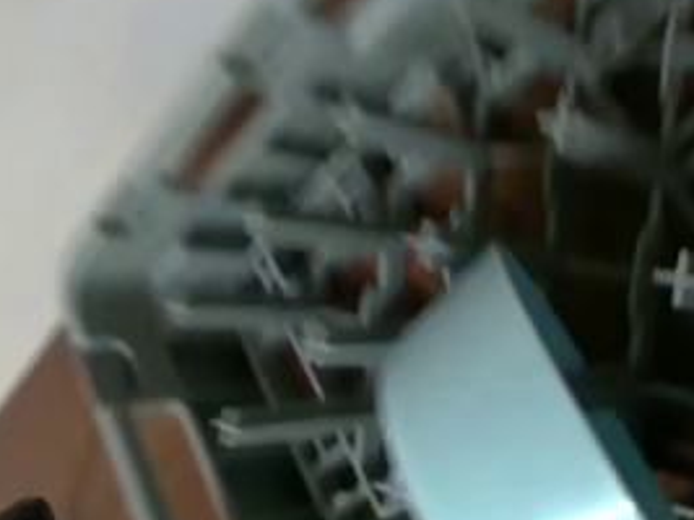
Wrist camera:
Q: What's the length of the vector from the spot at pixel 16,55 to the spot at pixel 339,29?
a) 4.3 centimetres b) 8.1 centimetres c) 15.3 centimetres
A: c
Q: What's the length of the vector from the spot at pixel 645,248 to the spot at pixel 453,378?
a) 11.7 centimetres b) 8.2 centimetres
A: a
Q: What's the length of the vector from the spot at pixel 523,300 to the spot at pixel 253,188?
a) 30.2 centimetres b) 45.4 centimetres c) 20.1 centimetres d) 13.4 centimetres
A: c
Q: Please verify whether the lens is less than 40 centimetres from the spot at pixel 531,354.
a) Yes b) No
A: a
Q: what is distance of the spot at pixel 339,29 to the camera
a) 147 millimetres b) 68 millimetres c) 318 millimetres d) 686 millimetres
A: c
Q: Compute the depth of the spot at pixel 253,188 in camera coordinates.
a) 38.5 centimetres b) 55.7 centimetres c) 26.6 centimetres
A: a
